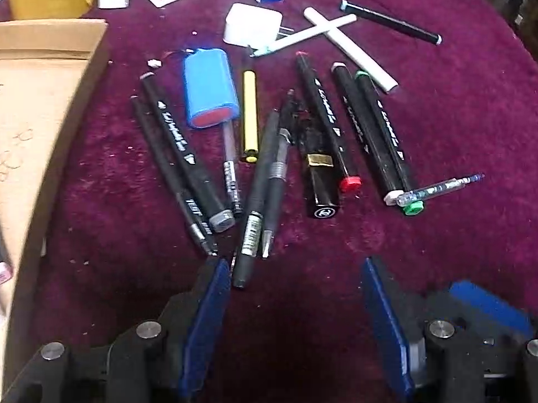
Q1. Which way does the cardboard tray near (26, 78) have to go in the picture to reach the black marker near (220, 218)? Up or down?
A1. down

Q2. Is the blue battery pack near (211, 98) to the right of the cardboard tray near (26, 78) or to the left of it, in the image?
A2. right

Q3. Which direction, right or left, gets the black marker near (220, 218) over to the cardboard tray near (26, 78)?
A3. left

